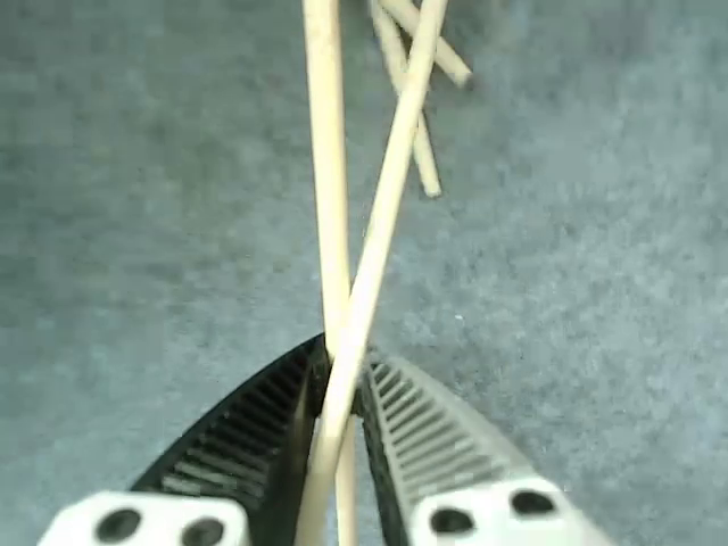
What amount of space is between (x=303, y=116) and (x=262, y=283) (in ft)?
0.18

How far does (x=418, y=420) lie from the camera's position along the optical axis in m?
0.10

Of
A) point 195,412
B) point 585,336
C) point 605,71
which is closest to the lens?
point 605,71

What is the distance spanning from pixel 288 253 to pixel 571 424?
10.9 centimetres

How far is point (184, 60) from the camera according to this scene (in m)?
0.15

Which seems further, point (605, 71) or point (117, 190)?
point (117, 190)

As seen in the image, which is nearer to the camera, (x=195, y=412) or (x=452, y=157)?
(x=452, y=157)

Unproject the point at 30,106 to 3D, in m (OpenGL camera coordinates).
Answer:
(-0.102, 0.051, -0.157)

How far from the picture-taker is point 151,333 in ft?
0.60

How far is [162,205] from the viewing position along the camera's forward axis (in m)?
0.16

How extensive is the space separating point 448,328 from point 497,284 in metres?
0.02

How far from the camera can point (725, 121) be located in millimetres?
134

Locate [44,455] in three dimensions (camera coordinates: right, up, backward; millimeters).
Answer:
(-129, -74, -209)

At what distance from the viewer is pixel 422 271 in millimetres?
159

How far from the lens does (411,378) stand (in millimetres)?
117

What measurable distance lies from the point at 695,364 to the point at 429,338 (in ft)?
0.27

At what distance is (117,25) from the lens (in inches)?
5.70
